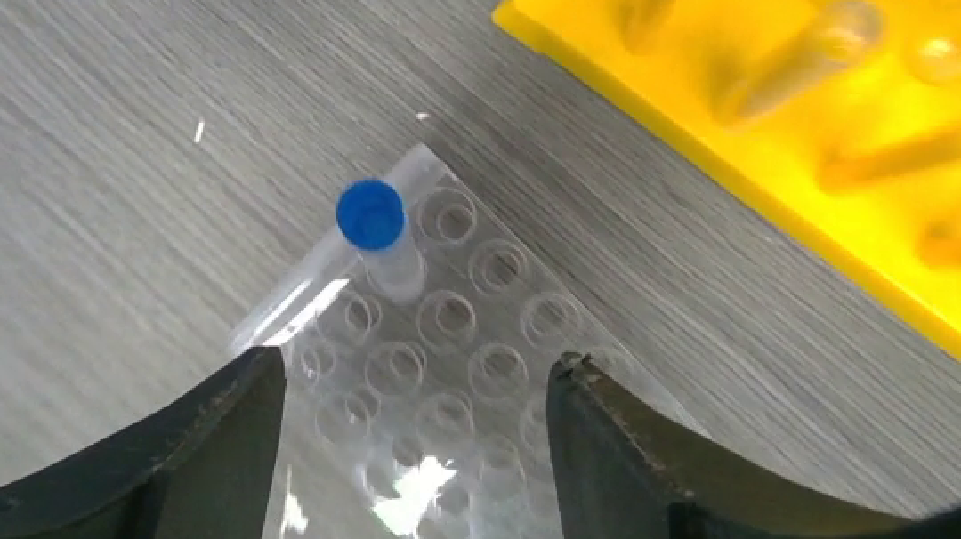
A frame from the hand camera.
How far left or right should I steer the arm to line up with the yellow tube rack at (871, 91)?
Approximately 121 mm right.
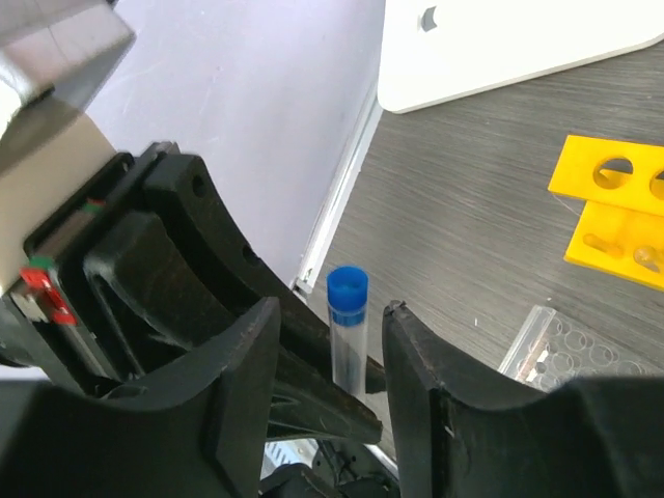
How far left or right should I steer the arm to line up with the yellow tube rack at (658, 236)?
Approximately 231 mm right.
